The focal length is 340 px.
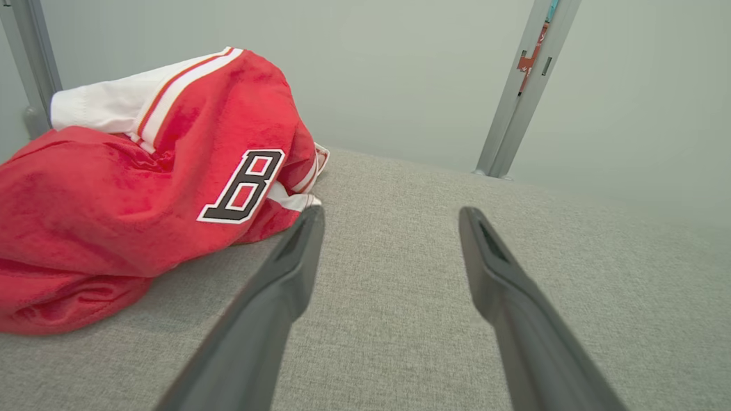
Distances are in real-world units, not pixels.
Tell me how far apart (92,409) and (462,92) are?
2.240 feet

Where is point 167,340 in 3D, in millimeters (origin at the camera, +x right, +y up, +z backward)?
(-116, -79, -203)

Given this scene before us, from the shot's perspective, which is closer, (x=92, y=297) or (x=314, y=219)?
(x=314, y=219)

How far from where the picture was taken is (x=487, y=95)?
666 millimetres

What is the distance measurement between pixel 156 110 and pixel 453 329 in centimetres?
24.5

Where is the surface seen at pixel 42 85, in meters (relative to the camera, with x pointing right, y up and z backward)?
(-0.710, 0.263, -0.737)

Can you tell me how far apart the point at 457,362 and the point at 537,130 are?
62.4 centimetres

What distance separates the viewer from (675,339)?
24.5 centimetres

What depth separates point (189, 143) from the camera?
0.687 ft

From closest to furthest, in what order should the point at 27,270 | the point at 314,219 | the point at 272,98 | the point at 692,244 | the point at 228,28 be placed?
the point at 314,219, the point at 27,270, the point at 272,98, the point at 692,244, the point at 228,28

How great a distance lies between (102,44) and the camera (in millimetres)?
705

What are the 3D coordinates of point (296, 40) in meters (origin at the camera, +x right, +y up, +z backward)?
(-0.133, 0.320, -0.656)

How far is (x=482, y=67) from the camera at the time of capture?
639mm

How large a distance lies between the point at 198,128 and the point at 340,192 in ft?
0.52

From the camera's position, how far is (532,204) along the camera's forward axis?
15.46 inches

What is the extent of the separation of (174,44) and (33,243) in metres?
0.66

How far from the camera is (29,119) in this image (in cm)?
65.6

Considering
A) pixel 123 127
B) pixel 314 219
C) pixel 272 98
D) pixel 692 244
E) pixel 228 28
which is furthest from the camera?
pixel 228 28

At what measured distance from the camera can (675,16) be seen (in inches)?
21.52

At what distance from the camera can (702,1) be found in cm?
52.8

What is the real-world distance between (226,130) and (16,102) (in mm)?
696

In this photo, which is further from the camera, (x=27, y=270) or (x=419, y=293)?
(x=419, y=293)

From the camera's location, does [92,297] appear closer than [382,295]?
Yes
